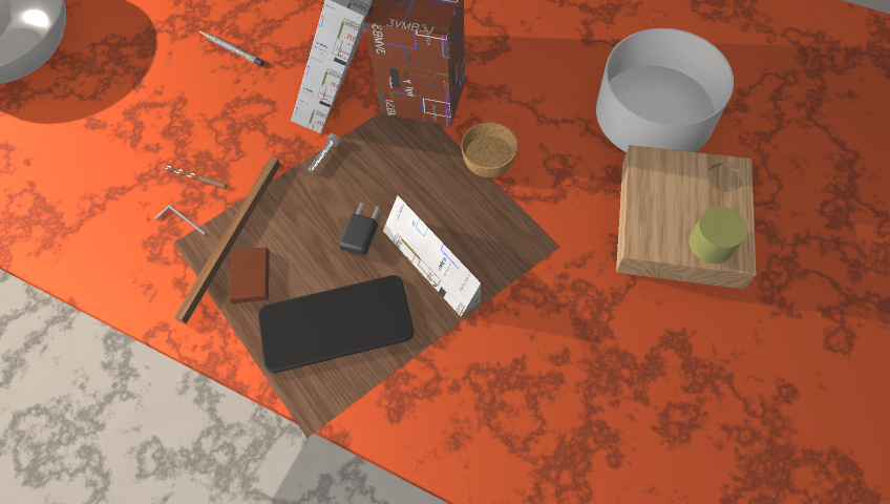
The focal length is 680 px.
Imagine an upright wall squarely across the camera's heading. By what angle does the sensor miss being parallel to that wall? 63°.
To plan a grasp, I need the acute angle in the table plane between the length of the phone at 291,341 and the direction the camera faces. 81°.
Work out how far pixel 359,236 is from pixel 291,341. 0.133 m.
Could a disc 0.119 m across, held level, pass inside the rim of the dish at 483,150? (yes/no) No.
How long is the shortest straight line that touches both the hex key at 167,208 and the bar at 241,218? 0.026 m.
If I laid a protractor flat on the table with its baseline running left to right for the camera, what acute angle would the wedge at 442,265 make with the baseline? 51°.
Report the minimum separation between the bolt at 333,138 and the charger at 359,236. 0.073 m.
